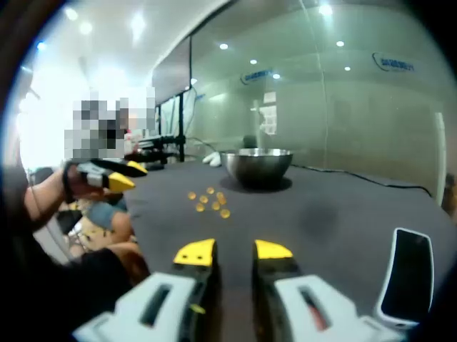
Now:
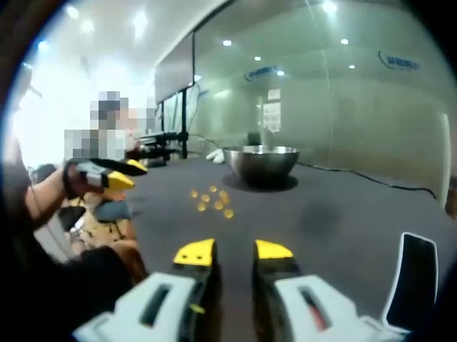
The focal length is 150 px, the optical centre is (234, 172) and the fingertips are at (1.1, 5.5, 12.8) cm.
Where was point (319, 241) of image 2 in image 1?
[316, 241]
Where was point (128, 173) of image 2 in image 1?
[129, 174]
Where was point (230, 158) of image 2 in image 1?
[227, 161]
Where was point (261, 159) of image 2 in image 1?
[256, 162]
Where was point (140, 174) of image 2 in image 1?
[140, 175]
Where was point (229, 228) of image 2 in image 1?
[228, 228]
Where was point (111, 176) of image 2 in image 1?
[112, 177]
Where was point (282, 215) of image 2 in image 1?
[277, 215]
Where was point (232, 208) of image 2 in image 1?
[229, 208]
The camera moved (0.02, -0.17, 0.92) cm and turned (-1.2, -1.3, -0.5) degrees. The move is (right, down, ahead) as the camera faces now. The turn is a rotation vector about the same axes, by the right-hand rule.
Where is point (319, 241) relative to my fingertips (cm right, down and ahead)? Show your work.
Match in image 1: (316, 241)
Lens distortion: too large to triangulate
Depth by eye ≈ 15.4 cm
Right of the camera ≈ 10.8 cm
Down from the camera ≈ 8.8 cm
Offset = (right, down, depth) − fingertips = (10.8, 8.8, 15.4) − (1.1, 5.5, 12.8) = (9.7, 3.3, 2.6) cm
Between the fingers? no
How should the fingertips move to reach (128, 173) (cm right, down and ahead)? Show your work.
Match in image 1: (129, 174)
Lens distortion: too large to triangulate
Depth by eye ≈ 24.9 cm
Right of the camera ≈ -21.4 cm
Down from the camera ≈ 0.2 cm
Offset = (right, down, depth) − fingertips = (-21.4, 0.2, 24.9) − (1.1, 5.5, 12.8) = (-22.5, -5.3, 12.1) cm
Between the fingers? no
